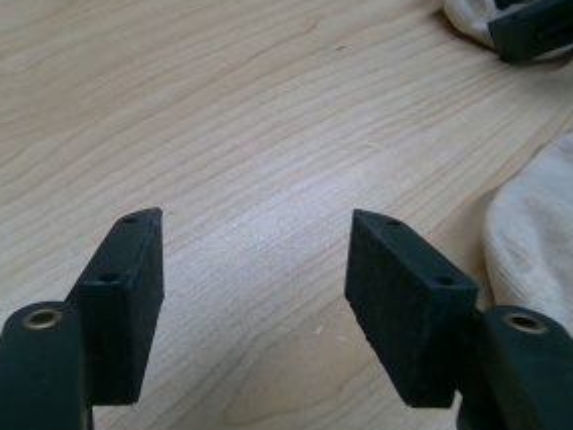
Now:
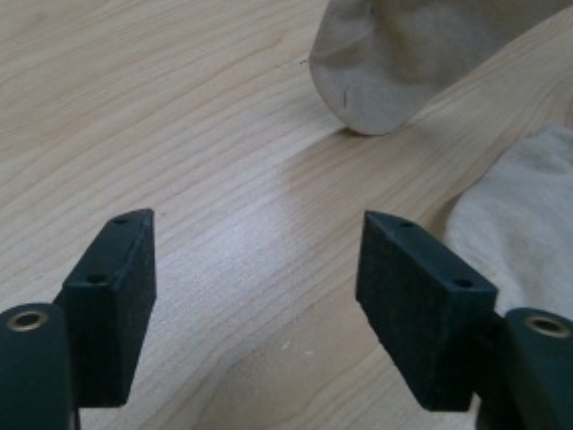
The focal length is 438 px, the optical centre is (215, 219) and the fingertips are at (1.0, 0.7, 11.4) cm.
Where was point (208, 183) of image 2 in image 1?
[243, 167]
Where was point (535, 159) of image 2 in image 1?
out of view
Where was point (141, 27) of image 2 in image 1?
[176, 9]
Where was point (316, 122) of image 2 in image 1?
[352, 110]
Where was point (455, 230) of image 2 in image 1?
[493, 223]
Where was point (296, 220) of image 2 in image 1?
[331, 206]
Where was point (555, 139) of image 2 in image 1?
out of view
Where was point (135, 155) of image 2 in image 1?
[170, 138]
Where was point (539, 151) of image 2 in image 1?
out of view
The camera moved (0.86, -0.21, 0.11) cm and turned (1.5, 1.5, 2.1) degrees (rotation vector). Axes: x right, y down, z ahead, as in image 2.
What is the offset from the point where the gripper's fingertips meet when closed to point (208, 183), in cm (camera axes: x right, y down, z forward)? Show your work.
Match in image 1: (243, 167)
Lens distortion: small
Corrected for the turn = (243, 167) rotated by (-1.5, -1.5, -2.1) degrees = (230, 178)
Parallax in x = 230 - 208 = 22 px
Pixels from centre = 230 - 215 = 15 px
Depth = (focal length * move right - pixels from centre * move ahead) / parallax = (438 * 0.86 - 15 * 0.11) / 22 = (376.68 - 1.65) / 22 = 375.03 / 22 = 17.0 cm
Right of the camera = (x - centre x) * depth / focal length = (208 - 215) * 17.0 / 438 = -0.3 cm
Down from the camera = (y - centre y) * depth / focal length = (183 - 219) * 17.0 / 438 = -1.4 cm
Offset = (right, down, depth) - fingertips = (-0.3, -1.4, 17.0) - (1.0, 0.7, 11.4) = (-1.3, -2.1, 5.6) cm
Is that point where the fingertips would close? no
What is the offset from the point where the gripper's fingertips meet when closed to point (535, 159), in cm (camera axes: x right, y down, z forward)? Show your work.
Match in image 1: out of view, so can't triangulate
Depth: about 17.6 cm
Right of the camera = (x - centre x) * depth / focal length = (535 - 215) * 17.6 / 438 = 12.9 cm
Down from the camera = (y - centre y) * depth / focal length = (159 - 219) * 17.6 / 438 = -2.4 cm
Offset = (right, down, depth) - fingertips = (12.9, -2.4, 17.6) - (1.0, 0.7, 11.4) = (11.9, -3.1, 6.2) cm
Is that point where the fingertips would close? no
